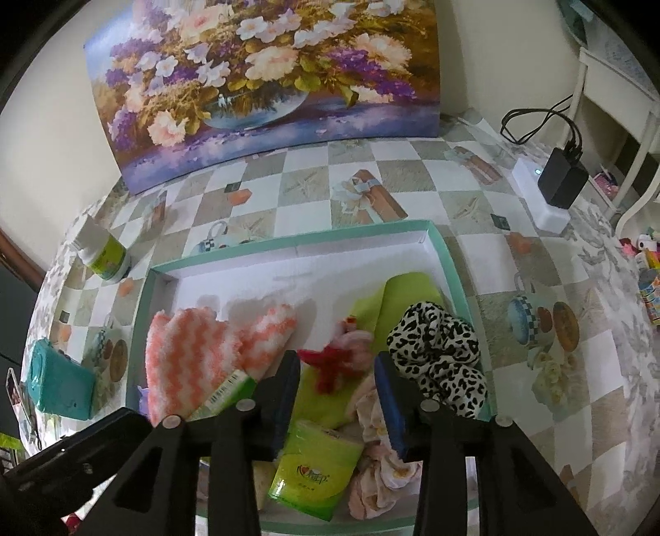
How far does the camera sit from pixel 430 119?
301 millimetres

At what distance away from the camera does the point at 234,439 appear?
6.1 cm

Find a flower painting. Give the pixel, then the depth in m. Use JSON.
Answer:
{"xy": [264, 78], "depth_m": 0.255}

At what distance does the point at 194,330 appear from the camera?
160mm

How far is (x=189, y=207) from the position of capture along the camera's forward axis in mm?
306

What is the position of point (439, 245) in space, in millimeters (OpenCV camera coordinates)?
(88, -38, 198)

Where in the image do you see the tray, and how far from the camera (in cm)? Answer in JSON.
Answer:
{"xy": [449, 264], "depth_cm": 18.6}

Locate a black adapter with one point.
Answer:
(563, 181)

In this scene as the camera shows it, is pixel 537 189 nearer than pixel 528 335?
No

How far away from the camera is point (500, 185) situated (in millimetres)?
259

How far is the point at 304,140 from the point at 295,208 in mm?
151

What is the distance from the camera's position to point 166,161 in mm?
334

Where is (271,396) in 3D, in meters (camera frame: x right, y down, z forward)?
(-0.023, 0.039, 0.086)

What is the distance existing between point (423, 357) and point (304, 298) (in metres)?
0.108

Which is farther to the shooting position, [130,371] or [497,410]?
[130,371]

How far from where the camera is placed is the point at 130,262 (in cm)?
27.8

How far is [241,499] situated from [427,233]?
0.734 ft

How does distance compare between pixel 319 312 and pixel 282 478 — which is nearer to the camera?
pixel 282 478

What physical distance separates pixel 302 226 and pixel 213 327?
0.448 feet

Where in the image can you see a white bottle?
(103, 251)

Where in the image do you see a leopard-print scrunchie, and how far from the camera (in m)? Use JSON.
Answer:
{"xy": [441, 351], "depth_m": 0.155}

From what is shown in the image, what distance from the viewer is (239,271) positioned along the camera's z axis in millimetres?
234

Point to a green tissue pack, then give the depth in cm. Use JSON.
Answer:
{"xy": [313, 470], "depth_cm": 12.8}
